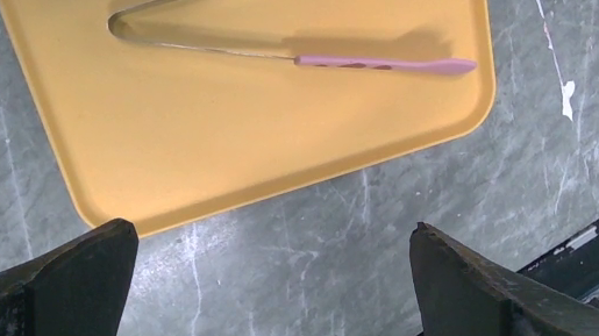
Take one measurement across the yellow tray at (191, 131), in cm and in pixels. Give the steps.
True span ≈ 31.8 cm
Opposite edges: (20, 61), (492, 61)
Apparent span = 492 - 20 = 472 px
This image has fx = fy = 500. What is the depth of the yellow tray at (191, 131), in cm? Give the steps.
Depth = focal length · true span / apparent span = 500 · 31.8 / 472 = 33.7 cm
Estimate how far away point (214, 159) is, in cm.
34.2
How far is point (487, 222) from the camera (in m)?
0.420
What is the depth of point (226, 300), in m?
0.371
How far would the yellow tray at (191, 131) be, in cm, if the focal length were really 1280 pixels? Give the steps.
Depth = focal length · true span / apparent span = 1280 · 31.8 / 472 = 86.2 cm
